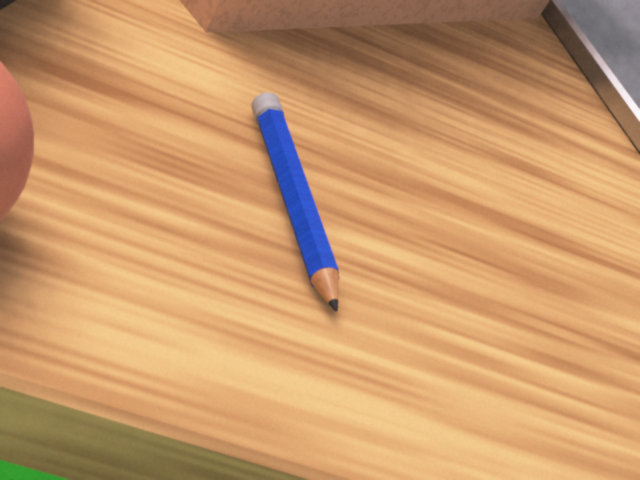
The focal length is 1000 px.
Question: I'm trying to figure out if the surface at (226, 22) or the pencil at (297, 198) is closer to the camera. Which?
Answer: pencil at (297, 198)

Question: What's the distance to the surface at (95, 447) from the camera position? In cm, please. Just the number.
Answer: 22.6

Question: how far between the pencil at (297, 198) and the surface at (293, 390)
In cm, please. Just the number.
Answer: 6.4

